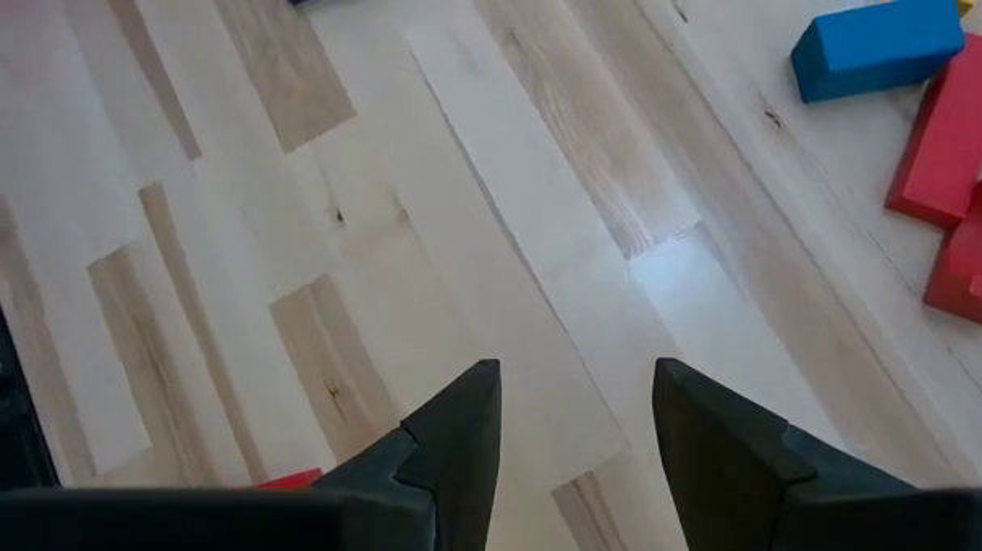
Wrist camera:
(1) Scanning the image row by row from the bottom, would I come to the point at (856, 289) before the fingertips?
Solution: Nope.
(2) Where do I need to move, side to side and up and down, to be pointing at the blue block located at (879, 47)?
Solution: The end effector points straight at the blue block located at (879, 47) after shifting 150 mm to the right and 78 mm up.
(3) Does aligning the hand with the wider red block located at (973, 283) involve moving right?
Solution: Yep.
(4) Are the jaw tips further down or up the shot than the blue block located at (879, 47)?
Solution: In the shot, the jaw tips appear further down.
